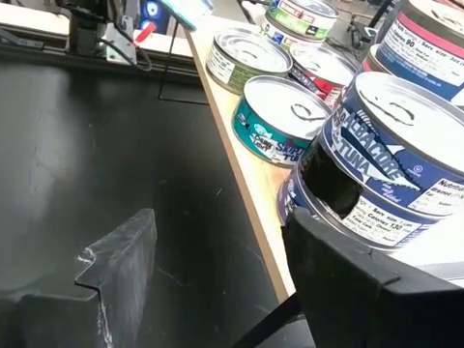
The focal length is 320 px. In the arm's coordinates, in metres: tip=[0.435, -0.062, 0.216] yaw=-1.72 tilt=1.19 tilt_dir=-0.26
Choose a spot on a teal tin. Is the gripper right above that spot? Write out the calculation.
Teal tin: pixel (289, 118)
Spot straight below the gripper: below the image
Error right in the image ~ 0.076 m
Error up in the image ~ 0.147 m
Image right, in the arm's axes = (cos(yaw), sin(yaw)) = (cos(-1.72), sin(-1.72)) = (-0.149, -0.989)
Image up, in the arm's axes = (-sin(yaw), cos(yaw)) = (0.989, -0.149)
Move = error right * image right + error up * image up = 0.076 * (-0.149, -0.989) + 0.147 * (0.989, -0.149) = (0.134, -0.097) m
New position = tip + move = (0.435, -0.062) + (0.134, -0.097) = (0.569, -0.159) m
Length of the move = sqrt(0.134**2 + (-0.097)**2) = 0.165 m
Lined up (within 0.02 m)? 0.165 >= 0.02, so no
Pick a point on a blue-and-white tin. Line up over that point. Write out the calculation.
Blue-and-white tin: pixel (399, 165)
Spot straight below the gripper: below the image
Error right in the image ~ 0.082 m
Error up in the image ~ 0.040 m
Image right, in the arm's axes = (cos(yaw), sin(yaw)) = (cos(-1.72), sin(-1.72)) = (-0.149, -0.989)
Image up, in the arm's axes = (-sin(yaw), cos(yaw)) = (0.989, -0.149)
Move = error right * image right + error up * image up = 0.082 * (-0.149, -0.989) + 0.040 * (0.989, -0.149) = (0.027, -0.087) m
New position = tip + move = (0.435, -0.062) + (0.027, -0.087) = (0.462, -0.149) m
Length of the move = sqrt(0.027**2 + (-0.087)**2) = 0.091 m
Lined up already (within 0.02 m)? 0.091 >= 0.02, so no
